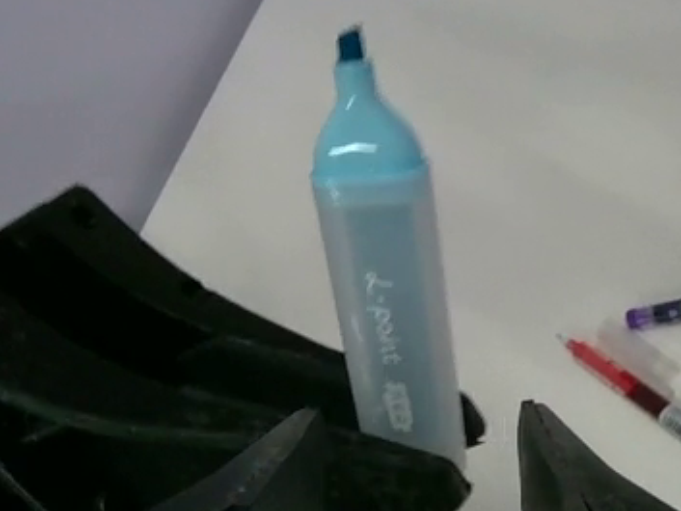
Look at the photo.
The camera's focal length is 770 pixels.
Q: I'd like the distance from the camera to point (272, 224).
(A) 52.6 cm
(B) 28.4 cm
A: A
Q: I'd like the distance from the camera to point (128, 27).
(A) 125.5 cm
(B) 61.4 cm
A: B
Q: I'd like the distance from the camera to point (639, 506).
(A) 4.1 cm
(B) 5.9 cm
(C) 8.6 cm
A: C
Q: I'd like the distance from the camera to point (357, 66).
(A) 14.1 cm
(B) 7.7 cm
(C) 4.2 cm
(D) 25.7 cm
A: A
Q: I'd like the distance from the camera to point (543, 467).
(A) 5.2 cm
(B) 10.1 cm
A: B
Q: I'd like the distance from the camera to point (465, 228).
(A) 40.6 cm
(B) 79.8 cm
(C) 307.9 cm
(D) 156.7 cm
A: A
